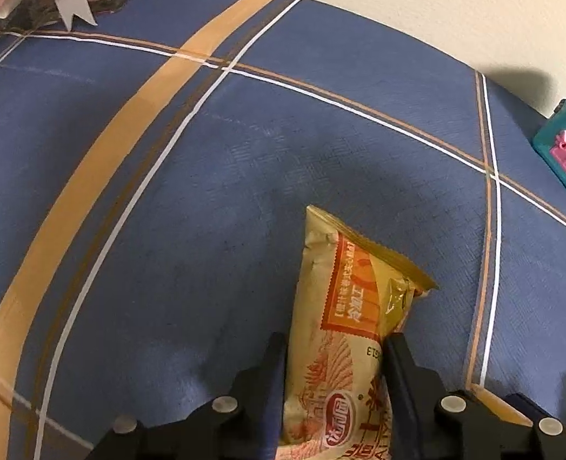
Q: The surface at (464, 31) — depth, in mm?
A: 250 mm.
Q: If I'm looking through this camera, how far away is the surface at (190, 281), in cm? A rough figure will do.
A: 14 cm.
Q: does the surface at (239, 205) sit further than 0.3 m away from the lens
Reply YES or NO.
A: NO.
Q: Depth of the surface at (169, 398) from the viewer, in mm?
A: 117 mm.
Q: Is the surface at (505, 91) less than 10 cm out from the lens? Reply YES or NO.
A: NO.
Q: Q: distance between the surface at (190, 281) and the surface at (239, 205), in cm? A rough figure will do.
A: 4 cm.
